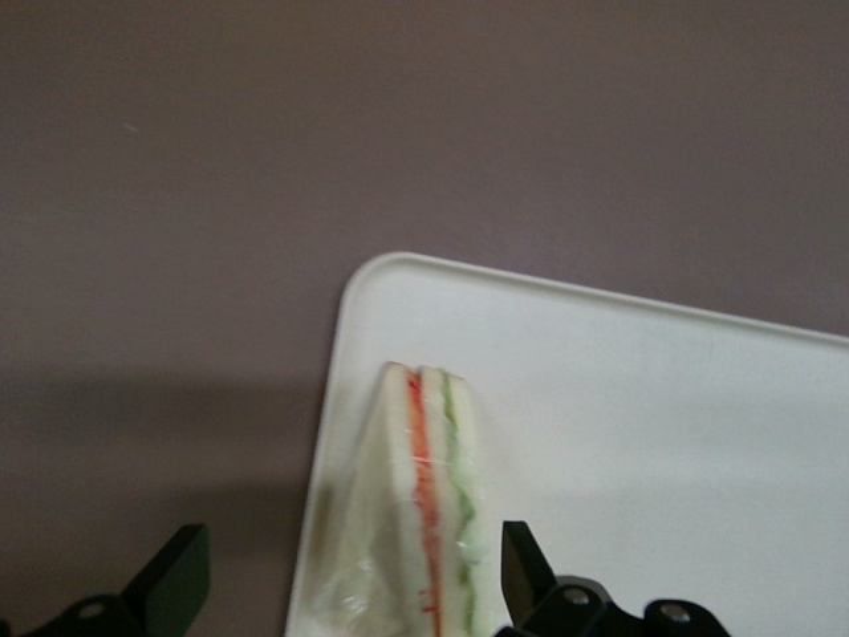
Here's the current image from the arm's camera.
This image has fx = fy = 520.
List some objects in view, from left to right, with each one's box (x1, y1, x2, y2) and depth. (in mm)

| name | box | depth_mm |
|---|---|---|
| white tray | [287, 253, 849, 637] | 316 |
| wrapped sandwich | [320, 364, 493, 637] | 210 |

